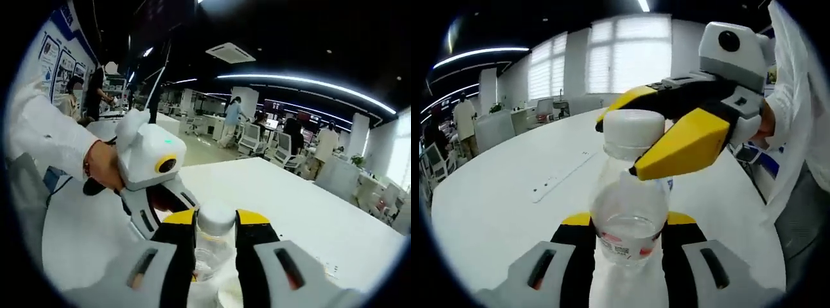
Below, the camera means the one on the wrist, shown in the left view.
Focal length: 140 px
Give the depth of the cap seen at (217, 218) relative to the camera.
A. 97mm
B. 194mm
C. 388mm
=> A
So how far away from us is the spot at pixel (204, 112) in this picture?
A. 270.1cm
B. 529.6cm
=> B
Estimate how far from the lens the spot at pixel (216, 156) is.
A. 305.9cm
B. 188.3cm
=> A
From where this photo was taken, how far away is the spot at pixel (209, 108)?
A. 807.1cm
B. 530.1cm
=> B
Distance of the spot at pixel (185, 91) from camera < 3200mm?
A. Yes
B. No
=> B
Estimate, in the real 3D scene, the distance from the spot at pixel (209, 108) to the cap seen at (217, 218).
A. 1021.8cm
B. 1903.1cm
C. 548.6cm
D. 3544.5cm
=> C
